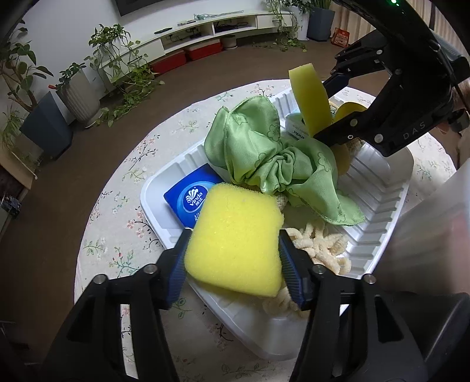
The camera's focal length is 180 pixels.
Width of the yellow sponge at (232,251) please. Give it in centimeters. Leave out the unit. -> 5.2
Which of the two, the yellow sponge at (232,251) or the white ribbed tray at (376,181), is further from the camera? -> white ribbed tray
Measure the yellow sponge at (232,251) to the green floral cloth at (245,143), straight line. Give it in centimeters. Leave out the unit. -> 6.8
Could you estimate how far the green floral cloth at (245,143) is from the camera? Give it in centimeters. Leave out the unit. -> 11.6
